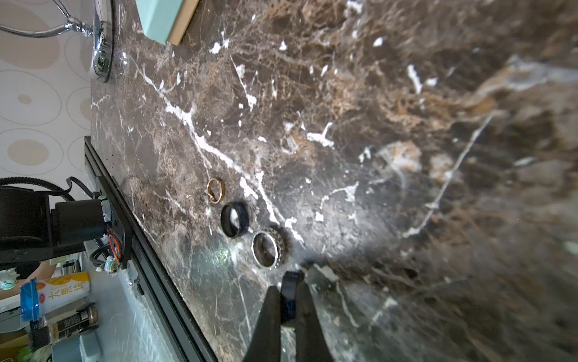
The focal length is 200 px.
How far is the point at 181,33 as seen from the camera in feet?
0.572

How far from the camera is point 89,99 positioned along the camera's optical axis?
0.498m

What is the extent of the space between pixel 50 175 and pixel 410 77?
0.771 metres

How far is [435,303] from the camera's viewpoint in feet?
0.240

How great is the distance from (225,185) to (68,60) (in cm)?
59.4

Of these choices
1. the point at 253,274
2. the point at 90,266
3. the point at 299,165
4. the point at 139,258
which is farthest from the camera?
the point at 90,266

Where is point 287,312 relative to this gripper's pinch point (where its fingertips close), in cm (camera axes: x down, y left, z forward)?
(0.3, 0.1, -0.7)

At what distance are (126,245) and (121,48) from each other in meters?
0.268

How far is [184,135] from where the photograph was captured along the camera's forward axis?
0.611ft

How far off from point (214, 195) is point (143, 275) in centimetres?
21.4

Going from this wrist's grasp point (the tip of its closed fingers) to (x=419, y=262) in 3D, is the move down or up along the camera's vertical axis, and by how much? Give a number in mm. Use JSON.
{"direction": "up", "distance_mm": 22}

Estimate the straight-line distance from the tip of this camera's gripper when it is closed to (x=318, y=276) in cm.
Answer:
1.8

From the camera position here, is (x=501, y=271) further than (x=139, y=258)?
No

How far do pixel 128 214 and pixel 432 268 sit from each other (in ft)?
1.247

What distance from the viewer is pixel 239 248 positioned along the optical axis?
0.144 meters

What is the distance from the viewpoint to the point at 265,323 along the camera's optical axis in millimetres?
70

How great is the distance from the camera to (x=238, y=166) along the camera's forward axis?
0.459ft

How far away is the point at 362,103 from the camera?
8.6 cm

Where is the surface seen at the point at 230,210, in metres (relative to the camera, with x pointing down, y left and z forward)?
(0.020, 0.041, 0.145)

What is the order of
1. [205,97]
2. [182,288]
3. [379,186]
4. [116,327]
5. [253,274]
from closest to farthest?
[379,186]
[253,274]
[205,97]
[182,288]
[116,327]

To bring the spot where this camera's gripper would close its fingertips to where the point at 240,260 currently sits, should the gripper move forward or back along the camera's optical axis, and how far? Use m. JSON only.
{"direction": "forward", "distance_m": 0.048}

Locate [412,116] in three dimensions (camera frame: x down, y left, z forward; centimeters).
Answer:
(-2.2, -4.6, 7.5)

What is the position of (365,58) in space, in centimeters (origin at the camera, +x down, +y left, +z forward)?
(-4.7, -3.3, 8.4)

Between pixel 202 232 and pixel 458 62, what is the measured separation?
0.185 meters

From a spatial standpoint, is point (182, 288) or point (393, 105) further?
point (182, 288)

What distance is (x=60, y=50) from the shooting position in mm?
439

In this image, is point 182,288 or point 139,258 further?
point 139,258
